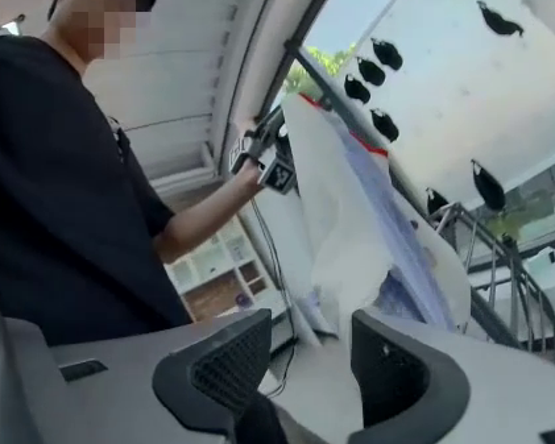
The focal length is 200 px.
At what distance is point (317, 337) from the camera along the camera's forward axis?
1.99m

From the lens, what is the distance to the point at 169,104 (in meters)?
1.77

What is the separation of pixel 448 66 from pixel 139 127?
102.96 inches

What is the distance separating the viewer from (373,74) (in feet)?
3.22

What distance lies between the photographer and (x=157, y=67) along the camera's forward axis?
1351mm

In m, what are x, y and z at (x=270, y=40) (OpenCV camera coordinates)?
(-0.102, -1.474, 1.287)

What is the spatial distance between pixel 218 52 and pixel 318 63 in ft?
3.12

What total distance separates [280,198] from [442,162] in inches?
54.03

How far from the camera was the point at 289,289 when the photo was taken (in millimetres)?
2469

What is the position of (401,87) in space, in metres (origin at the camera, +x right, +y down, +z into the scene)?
(0.699, -0.791, 0.886)

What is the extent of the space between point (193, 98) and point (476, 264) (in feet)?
9.13

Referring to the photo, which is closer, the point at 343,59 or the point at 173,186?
the point at 343,59

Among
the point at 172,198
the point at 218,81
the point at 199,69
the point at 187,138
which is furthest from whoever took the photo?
the point at 172,198

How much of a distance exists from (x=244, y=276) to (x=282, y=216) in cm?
101.7

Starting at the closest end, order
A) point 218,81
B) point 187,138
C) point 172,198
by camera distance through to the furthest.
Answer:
point 218,81 → point 187,138 → point 172,198

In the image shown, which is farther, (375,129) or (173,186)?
(173,186)

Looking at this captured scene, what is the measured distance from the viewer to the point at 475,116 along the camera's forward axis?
2.055 ft

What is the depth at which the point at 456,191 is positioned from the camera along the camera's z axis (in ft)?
2.78

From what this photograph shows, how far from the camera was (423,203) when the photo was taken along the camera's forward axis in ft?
3.39

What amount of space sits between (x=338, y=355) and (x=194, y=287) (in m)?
1.71

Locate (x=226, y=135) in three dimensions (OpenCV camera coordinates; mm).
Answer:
(-660, -1075, 2365)

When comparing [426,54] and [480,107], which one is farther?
[426,54]

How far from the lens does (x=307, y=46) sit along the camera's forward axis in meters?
1.30
